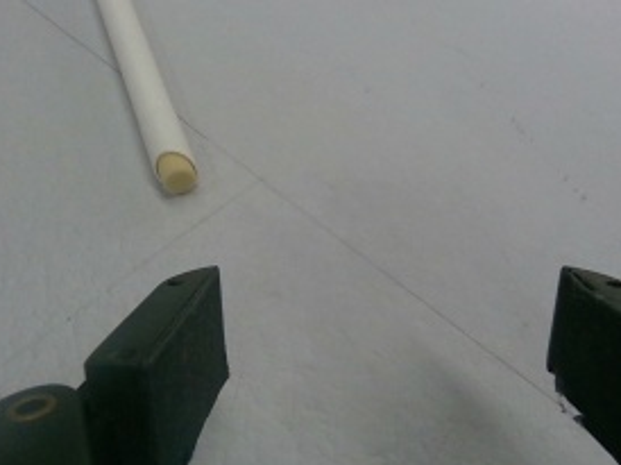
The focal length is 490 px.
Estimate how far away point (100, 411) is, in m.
0.064
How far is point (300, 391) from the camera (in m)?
0.124
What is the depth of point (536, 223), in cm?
15.9
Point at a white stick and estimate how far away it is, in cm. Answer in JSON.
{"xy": [162, 134], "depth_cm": 15.3}
